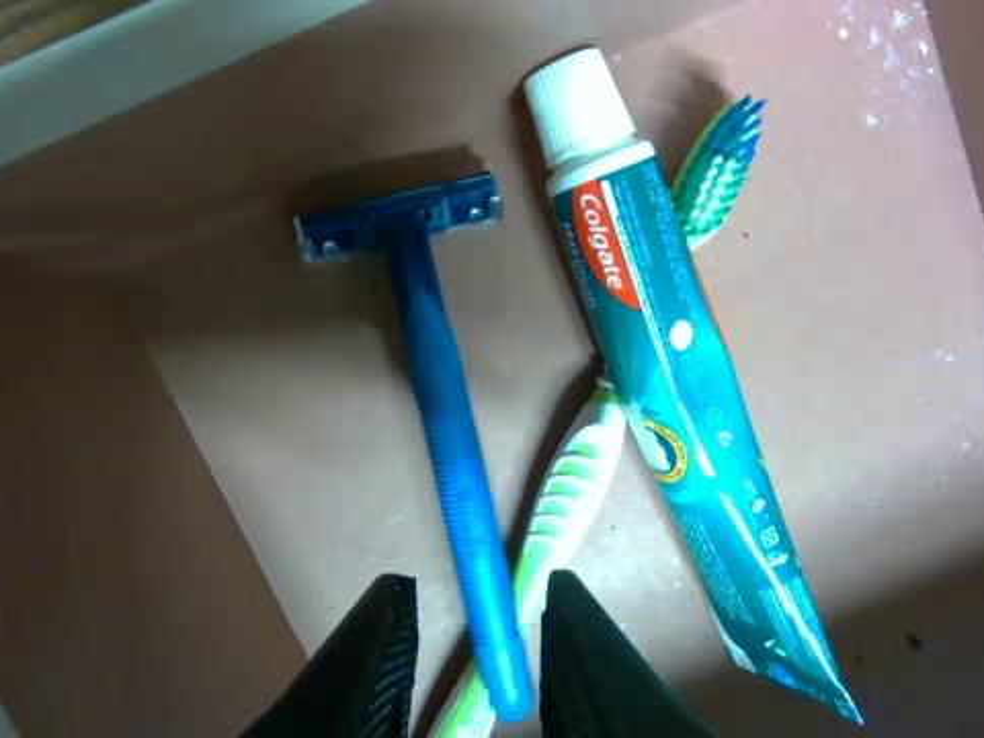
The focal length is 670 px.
> What is the full left/right, up/down, forward/back move of the jaws toward the toothbrush at pixel (710, 181) (centimeters)? Round it. Write numbers in words.
right five centimetres, up five centimetres, forward seven centimetres
> How far ahead along the tool axis is the blue razor from the TCP (centimeters)? Round it. Write numbers in words.
six centimetres
> Looking at the gripper, is the blue razor off to its left or its right?
left
> how far up or down should you move the gripper, in its own frame, to line up on the blue razor (centimeters)? Round it. Write numbers in words.
up four centimetres
